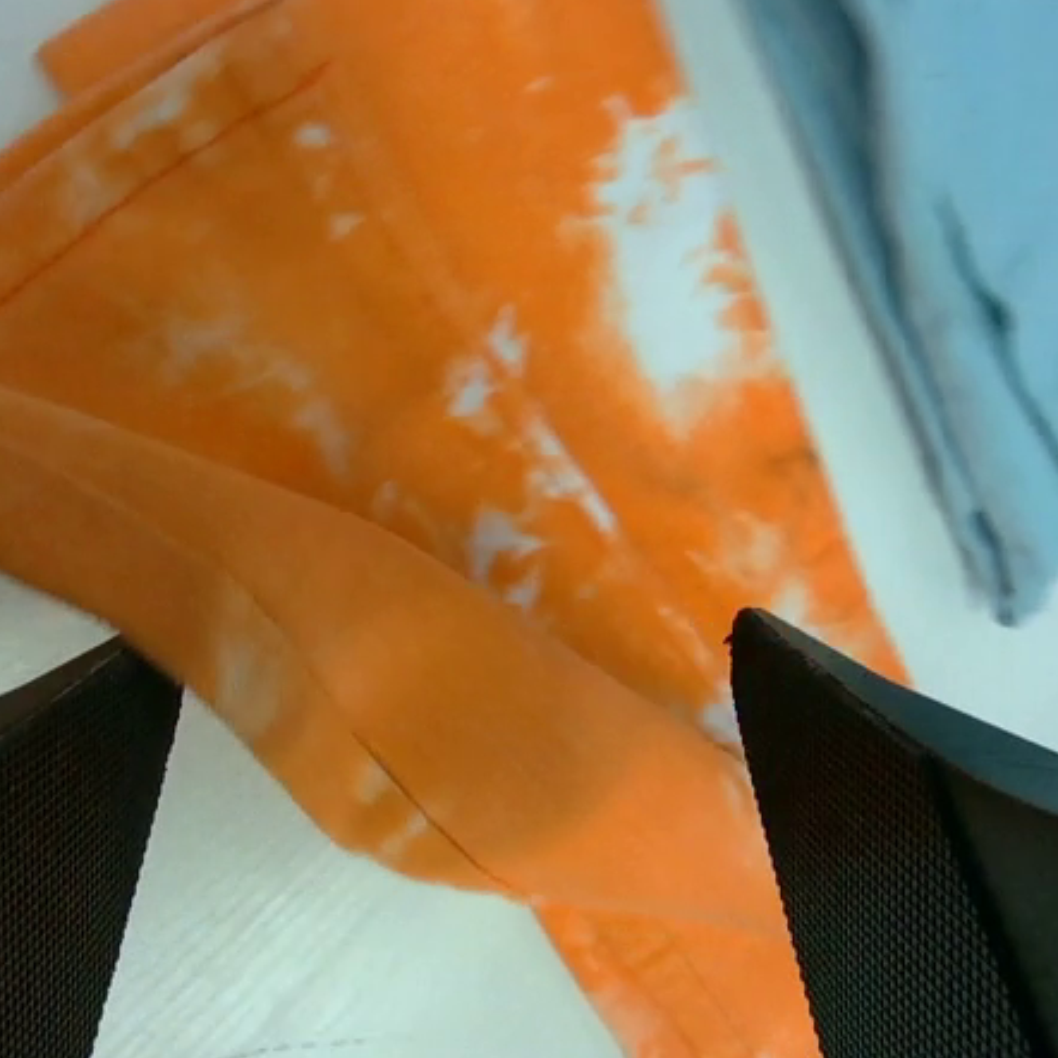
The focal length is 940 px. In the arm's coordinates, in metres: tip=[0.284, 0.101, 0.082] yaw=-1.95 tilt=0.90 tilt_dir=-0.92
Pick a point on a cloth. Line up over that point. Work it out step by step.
Cloth: at (1001, 99)
Where the gripper would land: (381, 605)
Offset right in the image ≈ 0.222 m
Offset up in the image ≈ 0.123 m
Image right, in the arm's axes = (cos(yaw), sin(yaw)) = (cos(-1.95), sin(-1.95)) = (-0.370, -0.929)
Image up, in the arm's axes = (-sin(yaw), cos(yaw)) = (0.929, -0.370)
Move = offset right × image right + offset up × image up = 0.222 × (-0.370, -0.929) + 0.123 × (0.929, -0.370) = (0.032, -0.252) m
New position = tip + move = (0.284, 0.101) + (0.032, -0.252) = (0.316, -0.151) m
Distance to move = √(0.032² + (-0.252)²) = 0.254 m
Lined up before moving (within 0.02 m)? 0.254 ≥ 0.02, so no
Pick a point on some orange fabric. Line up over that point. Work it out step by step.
Orange fabric: at (257, 357)
Where the gripper would land: (381, 605)
Offset right in the image ≈ -0.004 m
Offset up in the image ≈ 0.045 m
Image right, in the arm's axes = (cos(yaw), sin(yaw)) = (cos(-1.95), sin(-1.95)) = (-0.370, -0.929)
Image up, in the arm's axes = (-sin(yaw), cos(yaw)) = (0.929, -0.370)
Move = offset right × image right + offset up × image up = -0.004 × (-0.370, -0.929) + 0.045 × (0.929, -0.370) = (0.043, -0.013) m
New position = tip + move = (0.284, 0.101) + (0.043, -0.013) = (0.327, 0.088) m
Distance to move = √(0.043² + (-0.013)²) = 0.045 m
Lined up before moving (within 0.02 m)? 0.045 ≥ 0.02, so no
